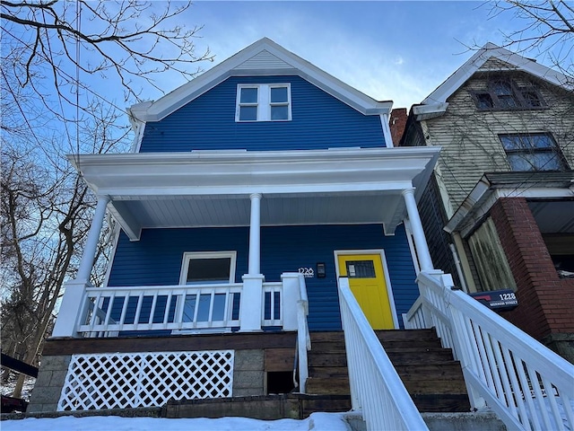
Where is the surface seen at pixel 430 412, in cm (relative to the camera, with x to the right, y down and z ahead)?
(113, 155, 275)

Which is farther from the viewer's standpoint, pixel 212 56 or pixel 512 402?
pixel 212 56

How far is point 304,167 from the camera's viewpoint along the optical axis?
570 cm

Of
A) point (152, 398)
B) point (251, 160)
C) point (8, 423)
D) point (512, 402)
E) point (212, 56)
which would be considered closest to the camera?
point (512, 402)

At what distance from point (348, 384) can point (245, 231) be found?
4.42 meters

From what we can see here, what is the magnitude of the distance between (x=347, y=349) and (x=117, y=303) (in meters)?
4.98

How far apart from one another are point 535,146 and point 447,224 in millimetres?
3506

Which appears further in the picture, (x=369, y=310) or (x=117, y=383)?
(x=369, y=310)

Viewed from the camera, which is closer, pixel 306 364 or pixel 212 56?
pixel 306 364

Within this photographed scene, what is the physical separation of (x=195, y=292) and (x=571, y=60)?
6084 millimetres

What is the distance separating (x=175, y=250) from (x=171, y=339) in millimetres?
3034

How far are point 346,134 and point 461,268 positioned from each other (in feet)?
12.2

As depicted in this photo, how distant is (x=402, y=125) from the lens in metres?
10.7

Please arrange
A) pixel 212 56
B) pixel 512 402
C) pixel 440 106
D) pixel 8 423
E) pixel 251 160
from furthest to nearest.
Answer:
pixel 440 106 → pixel 251 160 → pixel 212 56 → pixel 8 423 → pixel 512 402

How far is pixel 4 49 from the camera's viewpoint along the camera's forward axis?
397cm

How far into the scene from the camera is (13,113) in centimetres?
490

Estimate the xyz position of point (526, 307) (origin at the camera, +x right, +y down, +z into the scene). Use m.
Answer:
(3.54, 1.35, 5.16)

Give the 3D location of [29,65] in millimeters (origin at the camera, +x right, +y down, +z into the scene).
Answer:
(-2931, -1708, 3980)

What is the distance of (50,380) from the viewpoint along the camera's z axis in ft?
12.9

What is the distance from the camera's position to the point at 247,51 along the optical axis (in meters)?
8.76

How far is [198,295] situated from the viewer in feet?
15.8

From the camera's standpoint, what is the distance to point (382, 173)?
5812mm

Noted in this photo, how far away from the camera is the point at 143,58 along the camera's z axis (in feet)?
14.0
